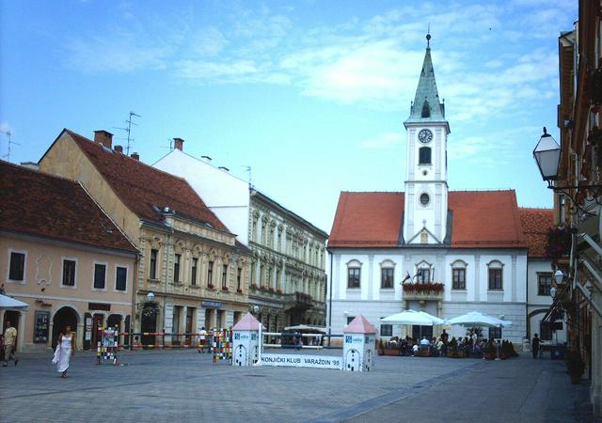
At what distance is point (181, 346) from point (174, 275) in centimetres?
437

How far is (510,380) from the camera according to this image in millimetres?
26188

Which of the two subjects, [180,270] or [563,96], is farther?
[180,270]

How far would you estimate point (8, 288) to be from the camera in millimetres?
35281

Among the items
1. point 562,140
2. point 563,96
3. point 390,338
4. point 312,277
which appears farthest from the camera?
point 312,277

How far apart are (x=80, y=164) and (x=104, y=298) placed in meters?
8.64

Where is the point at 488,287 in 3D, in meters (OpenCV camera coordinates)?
(13.78, 5.56, 58.12)

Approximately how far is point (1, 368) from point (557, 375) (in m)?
19.1

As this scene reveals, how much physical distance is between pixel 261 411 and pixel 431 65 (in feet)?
171

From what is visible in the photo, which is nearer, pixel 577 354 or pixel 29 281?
pixel 577 354

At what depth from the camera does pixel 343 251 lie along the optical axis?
61125 millimetres

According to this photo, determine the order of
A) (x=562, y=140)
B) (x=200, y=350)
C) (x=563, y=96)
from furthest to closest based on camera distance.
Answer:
1. (x=200, y=350)
2. (x=562, y=140)
3. (x=563, y=96)

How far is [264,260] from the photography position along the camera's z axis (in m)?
63.9

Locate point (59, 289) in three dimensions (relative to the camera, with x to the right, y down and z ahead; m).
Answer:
(-11.79, 3.79, 38.66)

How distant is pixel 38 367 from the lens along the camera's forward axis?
2641 centimetres

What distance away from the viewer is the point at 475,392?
20.8 m

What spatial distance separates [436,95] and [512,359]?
24123mm

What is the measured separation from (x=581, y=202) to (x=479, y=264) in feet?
135

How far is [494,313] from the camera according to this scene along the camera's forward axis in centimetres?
5744

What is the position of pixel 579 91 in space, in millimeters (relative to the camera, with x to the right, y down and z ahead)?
(6895, -2965, 19562)

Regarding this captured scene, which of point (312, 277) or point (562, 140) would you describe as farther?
point (312, 277)

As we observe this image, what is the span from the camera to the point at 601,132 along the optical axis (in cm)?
920

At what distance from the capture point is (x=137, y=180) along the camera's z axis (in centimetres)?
5041
